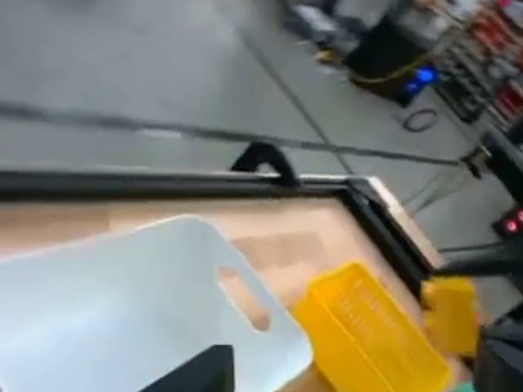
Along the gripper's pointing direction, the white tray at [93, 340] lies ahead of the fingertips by 9 in.
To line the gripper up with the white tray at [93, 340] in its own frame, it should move 6 in left and 4 in down.
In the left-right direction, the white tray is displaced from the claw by 6 in left.
